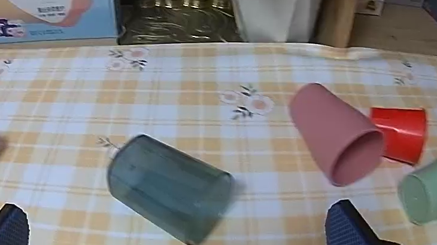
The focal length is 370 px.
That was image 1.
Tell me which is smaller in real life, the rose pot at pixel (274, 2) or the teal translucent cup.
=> The teal translucent cup
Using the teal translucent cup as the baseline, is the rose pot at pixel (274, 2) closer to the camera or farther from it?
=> Farther
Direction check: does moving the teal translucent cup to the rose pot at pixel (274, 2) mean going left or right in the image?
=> Right
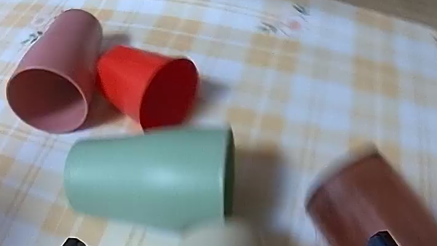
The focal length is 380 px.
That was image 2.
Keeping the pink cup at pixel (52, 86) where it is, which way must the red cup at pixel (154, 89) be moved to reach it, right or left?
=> Left
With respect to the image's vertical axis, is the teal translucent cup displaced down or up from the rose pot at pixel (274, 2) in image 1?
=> Down
